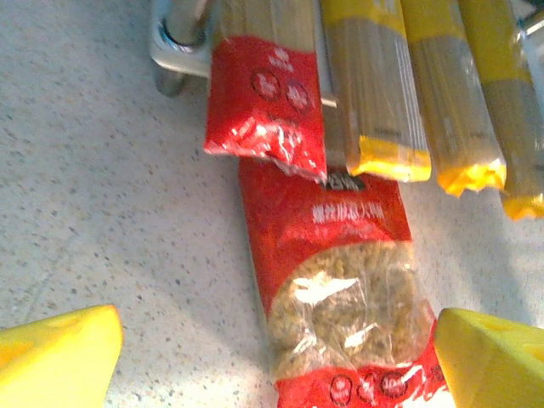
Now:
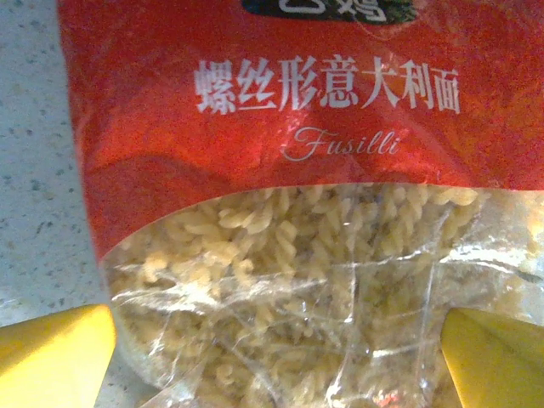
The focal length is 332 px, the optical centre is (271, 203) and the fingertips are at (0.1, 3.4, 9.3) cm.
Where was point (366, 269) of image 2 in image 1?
[367, 274]
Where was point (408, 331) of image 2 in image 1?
[383, 297]
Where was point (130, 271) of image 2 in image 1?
[293, 284]
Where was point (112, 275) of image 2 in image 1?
[287, 287]
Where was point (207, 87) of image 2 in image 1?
[316, 213]
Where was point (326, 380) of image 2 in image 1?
[362, 320]
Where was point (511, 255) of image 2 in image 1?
[406, 265]
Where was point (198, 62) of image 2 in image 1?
[312, 205]
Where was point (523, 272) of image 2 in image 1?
[410, 270]
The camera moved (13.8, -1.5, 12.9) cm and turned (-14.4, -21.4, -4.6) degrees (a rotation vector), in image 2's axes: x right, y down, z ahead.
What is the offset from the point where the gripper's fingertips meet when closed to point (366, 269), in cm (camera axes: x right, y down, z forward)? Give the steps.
In image 1: (367, 274)
Lens distortion: small
Without the rotation = (367, 274) rotated by (14.4, 21.4, 4.6) degrees = (517, 209)
Shift in x = 517 - 366 = 151 px
Pixels from centre = 517 - 271 = 246 px
Depth = (focal length · move right - pixels from centre · move ahead) / shift = (332 · 13.8 - 246 · 12.9) / 151 = (4581.6 - 3173.4) / 151 = 1408.2 / 151 = 9.3 cm
Right of the camera = (x - centre x) · depth / focal length = (366 - 271) · 9.3 / 332 = 2.7 cm
Down from the camera = (y - centre y) · depth / focal length = (269 - 203) · 9.3 / 332 = 1.8 cm
From the fingertips = (right, down, depth) - fingertips = (2.7, 1.8, 9.3) - (0.1, 3.4, 9.3) = (2.6, -1.6, 0.0) cm
Between the fingers? maybe
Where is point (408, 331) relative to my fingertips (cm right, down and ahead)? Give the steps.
In image 1: (383, 297)
Lens distortion: small
Without the rotation = (383, 297) rotated by (14.4, 21.4, 4.6) degrees = (533, 237)
Shift in x = 533 - 408 = 125 px
Pixels from centre = 533 - 271 = 262 px
Depth = (focal length · move right - pixels from centre · move ahead) / shift = (332 · 13.8 - 262 · 12.9) / 125 = (4581.6 - 3379.8) / 125 = 1201.8 / 125 = 9.6 cm
Right of the camera = (x - centre x) · depth / focal length = (408 - 271) · 9.6 / 332 = 4.0 cm
Down from the camera = (y - centre y) · depth / focal length = (331 - 203) · 9.6 / 332 = 3.7 cm
From the fingertips = (right, down, depth) - fingertips = (4.0, 3.7, 9.6) - (0.1, 3.4, 9.3) = (3.9, 0.3, 0.3) cm
Between the fingers? maybe
